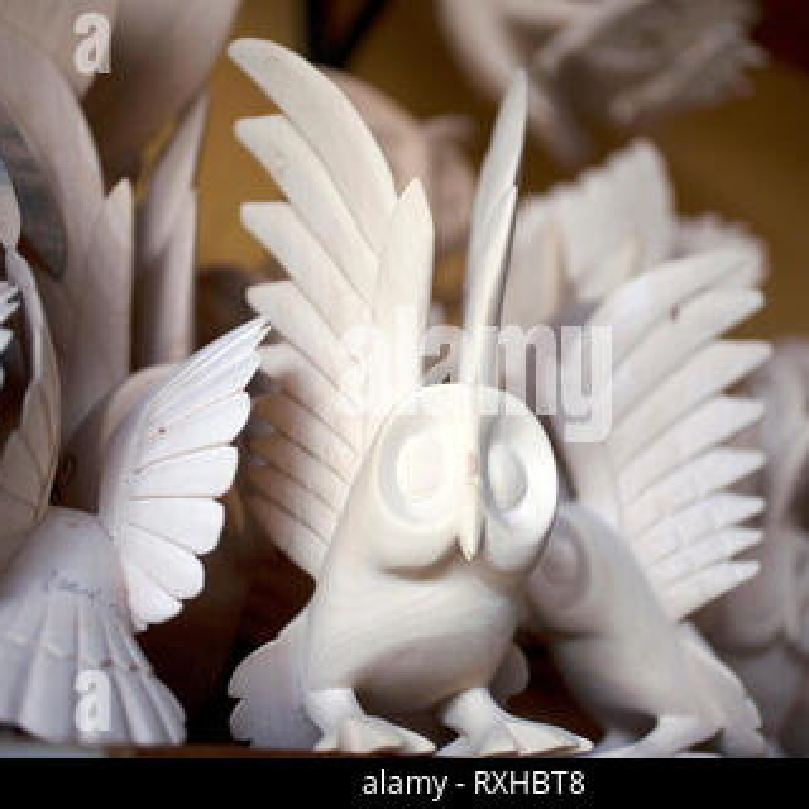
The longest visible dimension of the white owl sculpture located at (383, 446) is 19.5 cm.
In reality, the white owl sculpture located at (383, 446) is 8.3 cm wide.
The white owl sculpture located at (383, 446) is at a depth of 55.1 cm.
